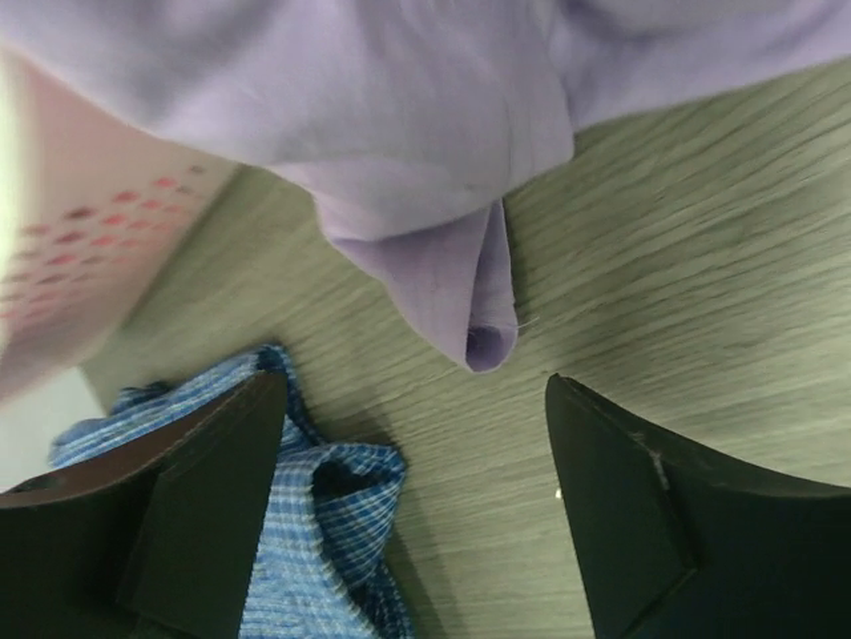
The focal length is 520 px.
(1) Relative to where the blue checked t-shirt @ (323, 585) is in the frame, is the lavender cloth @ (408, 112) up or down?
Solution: Up.
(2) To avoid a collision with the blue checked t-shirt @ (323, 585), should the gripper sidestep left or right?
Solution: Right.
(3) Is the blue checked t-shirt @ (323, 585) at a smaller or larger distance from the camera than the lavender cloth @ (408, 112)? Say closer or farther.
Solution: Farther.
